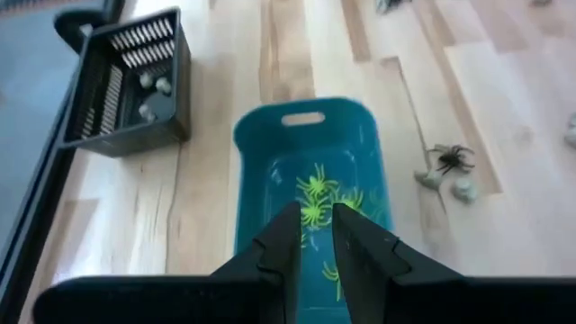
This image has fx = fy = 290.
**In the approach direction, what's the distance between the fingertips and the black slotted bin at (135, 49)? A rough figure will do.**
0.27m

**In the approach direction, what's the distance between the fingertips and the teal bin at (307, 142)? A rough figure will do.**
0.14m

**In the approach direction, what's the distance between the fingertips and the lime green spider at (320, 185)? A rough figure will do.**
0.12m

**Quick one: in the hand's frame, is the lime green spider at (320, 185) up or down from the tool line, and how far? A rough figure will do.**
0.04m down

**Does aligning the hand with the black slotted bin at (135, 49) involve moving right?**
no

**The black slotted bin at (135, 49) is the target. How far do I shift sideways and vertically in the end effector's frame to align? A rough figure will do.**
0.19m left, 0.07m up

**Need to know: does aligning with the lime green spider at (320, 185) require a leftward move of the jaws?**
no

